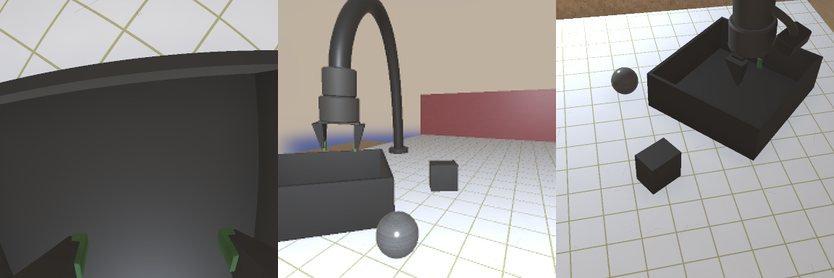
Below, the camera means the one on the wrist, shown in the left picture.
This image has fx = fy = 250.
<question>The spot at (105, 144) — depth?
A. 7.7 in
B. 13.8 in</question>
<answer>A</answer>
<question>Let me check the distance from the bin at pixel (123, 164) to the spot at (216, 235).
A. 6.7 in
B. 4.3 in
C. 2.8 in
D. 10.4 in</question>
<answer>B</answer>
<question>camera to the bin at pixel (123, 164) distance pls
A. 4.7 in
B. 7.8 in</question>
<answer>B</answer>
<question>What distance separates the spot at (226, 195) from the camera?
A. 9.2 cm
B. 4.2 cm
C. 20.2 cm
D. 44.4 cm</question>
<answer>C</answer>
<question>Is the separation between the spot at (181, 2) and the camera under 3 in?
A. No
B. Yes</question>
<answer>A</answer>
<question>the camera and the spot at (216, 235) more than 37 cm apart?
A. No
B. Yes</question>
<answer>A</answer>
